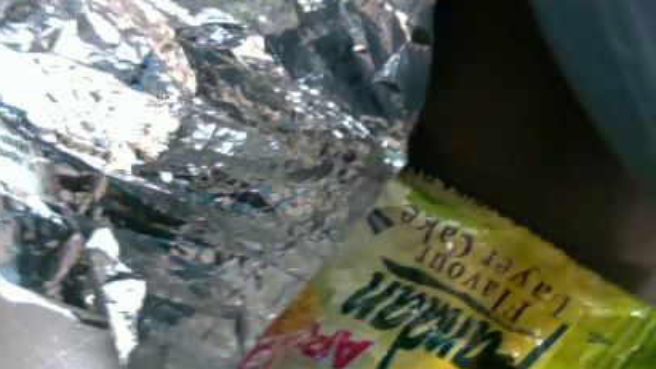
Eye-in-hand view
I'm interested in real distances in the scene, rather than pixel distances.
The estimated distance from pixel x=605, y=190 to pixel x=604, y=104 is two centimetres.
From where the picture was taken, pixel x=604, y=104 is about nine centimetres away.
From the lens, pixel x=645, y=232 is about ten centimetres away.
The depth of pixel x=605, y=190 is ten centimetres.
The real-world distance between pixel x=559, y=27 and pixel x=503, y=42 is approximately one centimetre.
The range from the camera to pixel x=639, y=242 is ten centimetres.
Pixel x=645, y=232 and pixel x=613, y=146 are two centimetres apart.
